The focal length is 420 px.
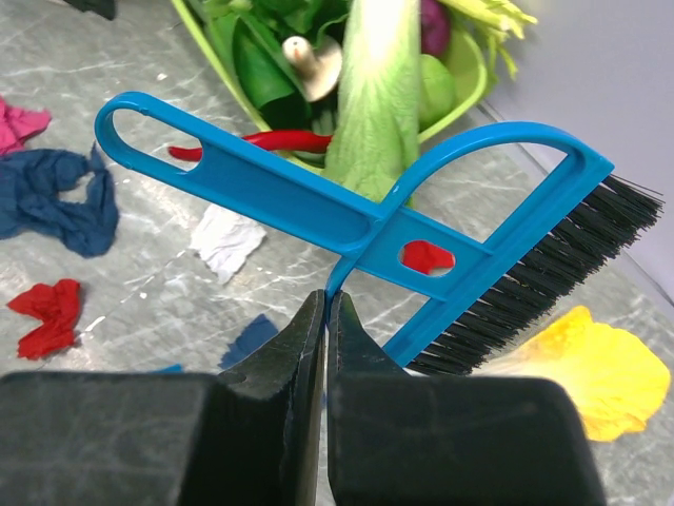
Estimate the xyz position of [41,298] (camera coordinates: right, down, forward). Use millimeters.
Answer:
(-294, 47, 397)

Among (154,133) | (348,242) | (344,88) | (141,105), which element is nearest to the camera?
(141,105)

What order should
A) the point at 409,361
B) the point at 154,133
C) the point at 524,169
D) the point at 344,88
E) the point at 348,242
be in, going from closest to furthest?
the point at 348,242, the point at 409,361, the point at 344,88, the point at 154,133, the point at 524,169

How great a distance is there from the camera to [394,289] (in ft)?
1.577

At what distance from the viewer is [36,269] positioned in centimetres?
41.3

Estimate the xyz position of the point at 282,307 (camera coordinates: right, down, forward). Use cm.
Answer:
(-6.7, 6.2, 45.1)

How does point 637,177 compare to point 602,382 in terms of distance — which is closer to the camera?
point 602,382

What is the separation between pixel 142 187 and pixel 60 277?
0.404ft

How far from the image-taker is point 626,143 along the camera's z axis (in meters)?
0.460

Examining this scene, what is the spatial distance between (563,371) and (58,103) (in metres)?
0.608

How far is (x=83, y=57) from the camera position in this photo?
0.473 metres

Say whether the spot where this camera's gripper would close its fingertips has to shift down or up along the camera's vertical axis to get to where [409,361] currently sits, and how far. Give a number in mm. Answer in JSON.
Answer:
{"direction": "down", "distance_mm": 25}

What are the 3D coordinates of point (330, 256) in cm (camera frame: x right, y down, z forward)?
(-1.7, 0.7, 47.5)

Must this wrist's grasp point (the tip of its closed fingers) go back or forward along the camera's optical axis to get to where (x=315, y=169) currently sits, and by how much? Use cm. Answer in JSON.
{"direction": "forward", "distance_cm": 26.0}

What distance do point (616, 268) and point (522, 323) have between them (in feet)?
1.612

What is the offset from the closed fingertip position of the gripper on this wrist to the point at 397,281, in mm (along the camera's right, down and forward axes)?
(23, -8, -12)

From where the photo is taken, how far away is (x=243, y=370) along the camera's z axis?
0.257 ft

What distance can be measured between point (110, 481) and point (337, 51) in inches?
18.64

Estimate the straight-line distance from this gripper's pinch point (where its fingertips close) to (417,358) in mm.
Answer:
44

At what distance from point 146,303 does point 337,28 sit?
1.137 feet

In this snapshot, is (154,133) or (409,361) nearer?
(409,361)

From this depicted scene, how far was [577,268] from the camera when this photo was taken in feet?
0.453

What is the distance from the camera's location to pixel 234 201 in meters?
0.118

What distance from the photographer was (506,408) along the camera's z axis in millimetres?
31

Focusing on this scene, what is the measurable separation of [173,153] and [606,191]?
325 millimetres

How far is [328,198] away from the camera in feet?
0.391

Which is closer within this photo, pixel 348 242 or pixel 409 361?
pixel 348 242
